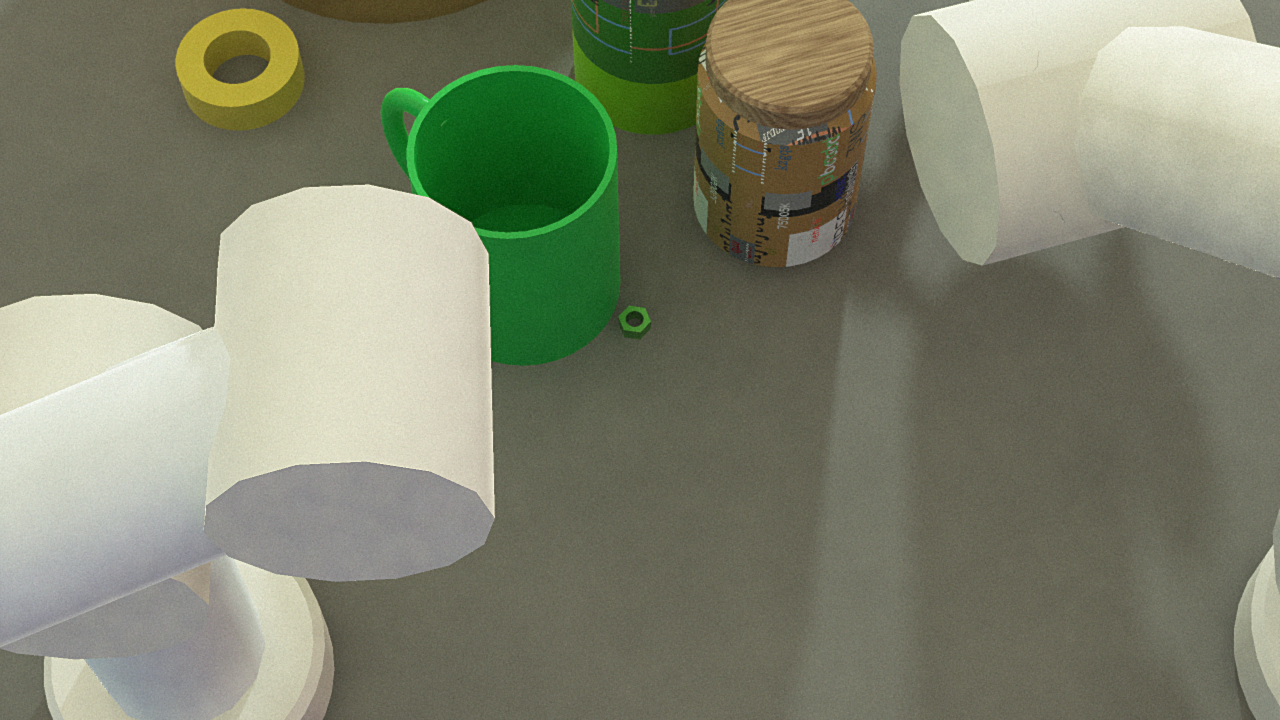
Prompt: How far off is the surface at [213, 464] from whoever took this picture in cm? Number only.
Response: 56.6

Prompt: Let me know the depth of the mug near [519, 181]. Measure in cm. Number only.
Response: 90.4

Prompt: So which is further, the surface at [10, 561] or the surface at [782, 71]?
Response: surface at [782, 71]

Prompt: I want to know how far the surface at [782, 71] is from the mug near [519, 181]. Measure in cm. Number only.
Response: 15.1

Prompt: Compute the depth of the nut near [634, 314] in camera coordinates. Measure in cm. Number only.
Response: 89.2

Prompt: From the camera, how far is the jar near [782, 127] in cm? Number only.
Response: 81.2

